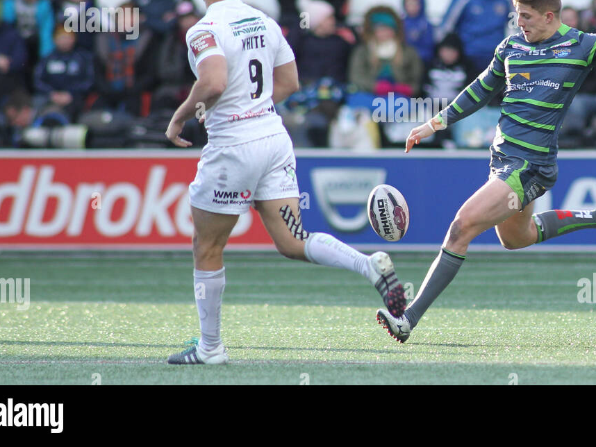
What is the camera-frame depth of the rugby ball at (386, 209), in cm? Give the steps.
Edge pixels: (388, 184), (388, 241)
Real size parallel to the image plane ≈ 33.7 cm
Apparent size = 241 - 184 = 57 px
Focal length ≈ 1290 px
Depth = focal length * real size / apparent size = 1290 * 33.7 / 57 = 762.7 cm
